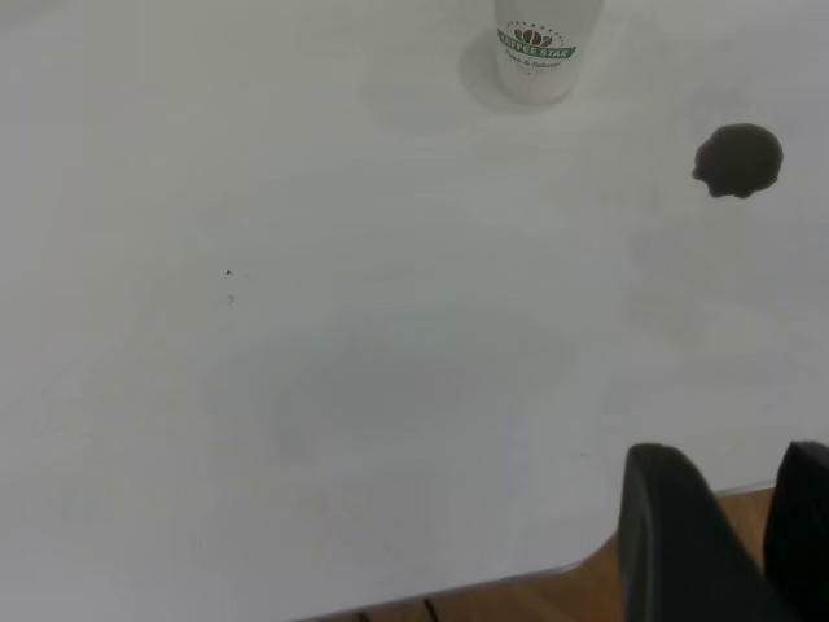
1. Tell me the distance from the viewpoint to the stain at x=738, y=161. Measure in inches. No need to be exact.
around 22 inches
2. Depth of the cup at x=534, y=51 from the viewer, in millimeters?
around 546 millimeters
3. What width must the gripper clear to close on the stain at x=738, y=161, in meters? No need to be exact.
around 0.06 meters
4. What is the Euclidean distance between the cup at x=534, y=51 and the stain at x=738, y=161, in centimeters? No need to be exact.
around 17 centimeters
